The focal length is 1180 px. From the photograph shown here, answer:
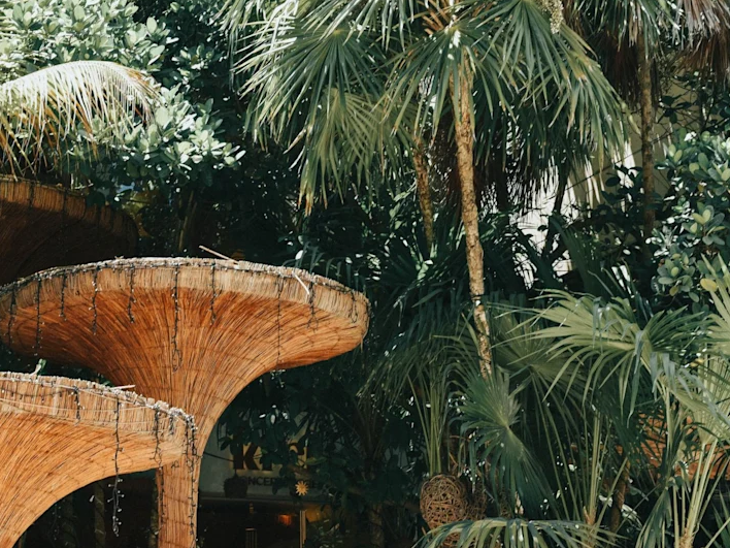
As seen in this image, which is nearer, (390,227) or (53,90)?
(53,90)

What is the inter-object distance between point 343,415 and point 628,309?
10.4 ft

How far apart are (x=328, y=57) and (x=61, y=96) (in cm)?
166

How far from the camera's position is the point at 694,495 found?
22.4 ft

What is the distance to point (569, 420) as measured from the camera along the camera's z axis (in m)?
7.51

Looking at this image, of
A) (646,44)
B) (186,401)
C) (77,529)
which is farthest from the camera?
(77,529)

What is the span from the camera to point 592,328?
6.70m

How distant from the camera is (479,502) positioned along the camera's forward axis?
7611 mm

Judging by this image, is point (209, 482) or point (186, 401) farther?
point (209, 482)

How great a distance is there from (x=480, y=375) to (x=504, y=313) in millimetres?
414

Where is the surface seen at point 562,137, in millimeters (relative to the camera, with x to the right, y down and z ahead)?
(1416, -976, 8421)

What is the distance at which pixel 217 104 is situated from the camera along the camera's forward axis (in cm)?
937

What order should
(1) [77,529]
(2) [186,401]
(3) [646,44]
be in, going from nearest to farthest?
(2) [186,401] → (3) [646,44] → (1) [77,529]

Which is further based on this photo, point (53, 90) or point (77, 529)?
point (77, 529)

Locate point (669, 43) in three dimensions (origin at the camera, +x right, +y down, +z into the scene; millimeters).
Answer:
(2441, -1843, 9394)

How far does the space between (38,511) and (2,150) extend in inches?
157

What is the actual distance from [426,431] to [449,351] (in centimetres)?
56

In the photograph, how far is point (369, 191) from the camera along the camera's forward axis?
28.0 feet

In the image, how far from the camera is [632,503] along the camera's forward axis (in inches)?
378

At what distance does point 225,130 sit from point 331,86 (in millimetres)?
1646

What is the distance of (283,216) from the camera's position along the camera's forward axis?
9529mm

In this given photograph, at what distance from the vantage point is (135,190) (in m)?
8.52

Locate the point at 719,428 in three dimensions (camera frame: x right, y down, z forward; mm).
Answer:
(2001, 874, 6579)
